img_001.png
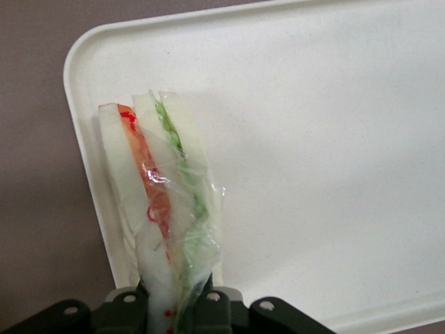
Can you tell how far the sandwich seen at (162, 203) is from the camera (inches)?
Around 5.2 inches
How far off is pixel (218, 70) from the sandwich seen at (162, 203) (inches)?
Around 4.8 inches
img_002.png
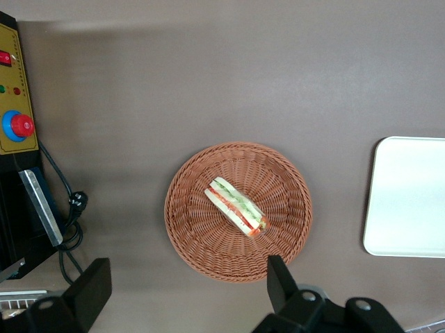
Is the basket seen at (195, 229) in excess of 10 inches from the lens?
Yes
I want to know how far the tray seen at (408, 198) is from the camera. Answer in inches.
Around 22.8 inches
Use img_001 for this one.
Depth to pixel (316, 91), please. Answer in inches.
Around 9.2 inches
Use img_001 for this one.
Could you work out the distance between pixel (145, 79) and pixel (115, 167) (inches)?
Around 3.8 inches
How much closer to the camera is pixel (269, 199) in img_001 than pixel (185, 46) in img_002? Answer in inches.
11.4 inches
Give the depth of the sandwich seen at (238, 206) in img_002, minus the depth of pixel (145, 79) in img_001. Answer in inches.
10.7 inches
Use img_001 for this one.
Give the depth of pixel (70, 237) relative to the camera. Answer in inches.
Around 9.2 inches
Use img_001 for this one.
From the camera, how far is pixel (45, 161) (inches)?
Around 8.7 inches
